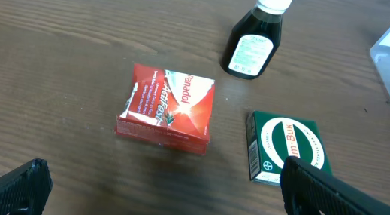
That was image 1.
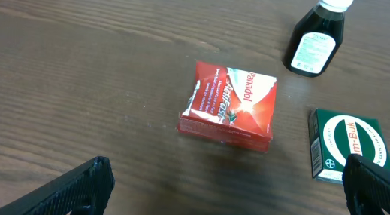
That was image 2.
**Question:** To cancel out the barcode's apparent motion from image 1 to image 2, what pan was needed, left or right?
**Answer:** Right.

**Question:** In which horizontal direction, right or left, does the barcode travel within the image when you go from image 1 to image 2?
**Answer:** Right.

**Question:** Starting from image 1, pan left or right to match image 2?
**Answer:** Left.

